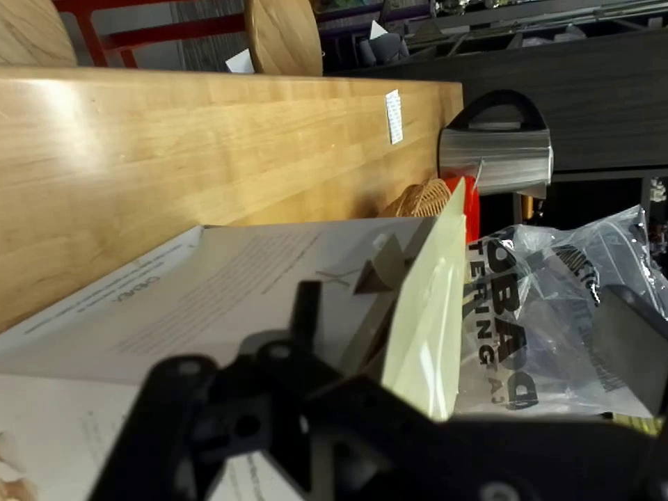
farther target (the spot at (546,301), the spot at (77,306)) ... the spot at (546,301)
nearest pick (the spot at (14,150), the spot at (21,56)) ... the spot at (14,150)
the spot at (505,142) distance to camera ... 40.0 inches
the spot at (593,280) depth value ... 25.1 inches
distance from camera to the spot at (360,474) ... 4.0 inches
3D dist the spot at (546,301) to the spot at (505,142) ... 18.6 inches
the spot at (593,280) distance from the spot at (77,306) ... 23.7 inches
